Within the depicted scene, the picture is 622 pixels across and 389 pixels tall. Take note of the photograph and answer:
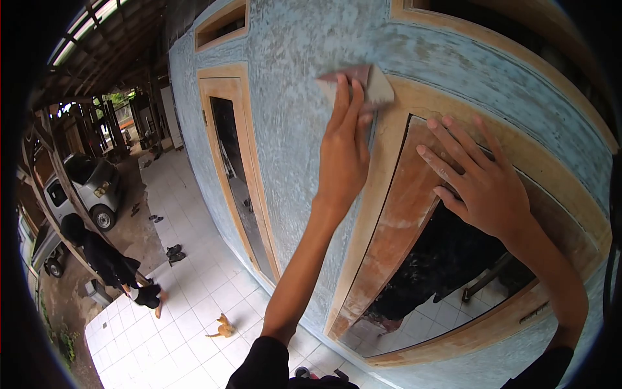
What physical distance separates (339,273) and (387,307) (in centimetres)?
74.3

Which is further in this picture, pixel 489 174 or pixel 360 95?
pixel 360 95

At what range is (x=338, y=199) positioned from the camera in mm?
250

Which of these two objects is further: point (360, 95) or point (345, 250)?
point (345, 250)

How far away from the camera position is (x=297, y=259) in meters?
0.282

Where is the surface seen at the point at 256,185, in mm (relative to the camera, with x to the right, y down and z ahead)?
(-220, -45, 652)

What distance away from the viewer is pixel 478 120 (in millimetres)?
155

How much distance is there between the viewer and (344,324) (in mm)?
805

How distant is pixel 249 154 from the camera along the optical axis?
0.578m

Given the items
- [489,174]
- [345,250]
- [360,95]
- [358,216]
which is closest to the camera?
[489,174]

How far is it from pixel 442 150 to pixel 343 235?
0.941ft

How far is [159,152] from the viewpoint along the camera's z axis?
4.443m

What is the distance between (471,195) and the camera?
17.5 centimetres

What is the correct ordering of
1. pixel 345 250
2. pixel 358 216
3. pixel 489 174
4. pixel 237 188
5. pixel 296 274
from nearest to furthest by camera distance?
pixel 489 174
pixel 296 274
pixel 358 216
pixel 345 250
pixel 237 188

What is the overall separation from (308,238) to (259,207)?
0.516 m

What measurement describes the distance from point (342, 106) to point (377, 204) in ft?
0.569

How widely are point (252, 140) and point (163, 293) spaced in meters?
2.453

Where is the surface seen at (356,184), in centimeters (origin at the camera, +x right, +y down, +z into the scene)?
(4.3, -1.8, 24.5)

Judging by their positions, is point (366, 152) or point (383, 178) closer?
point (366, 152)

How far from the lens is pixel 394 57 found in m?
0.185

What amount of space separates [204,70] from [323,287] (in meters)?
0.946

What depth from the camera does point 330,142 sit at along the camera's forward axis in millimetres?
231

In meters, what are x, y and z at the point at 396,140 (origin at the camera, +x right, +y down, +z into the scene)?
(0.102, -0.079, 0.250)
